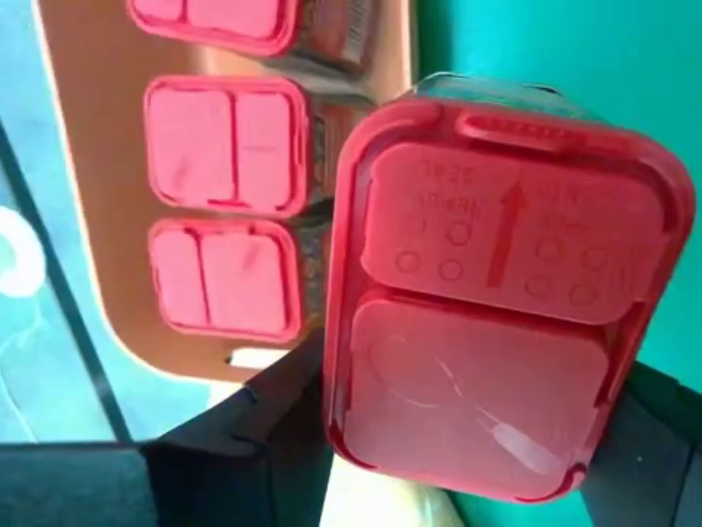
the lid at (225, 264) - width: 3.9cm
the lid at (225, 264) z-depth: 15.5cm
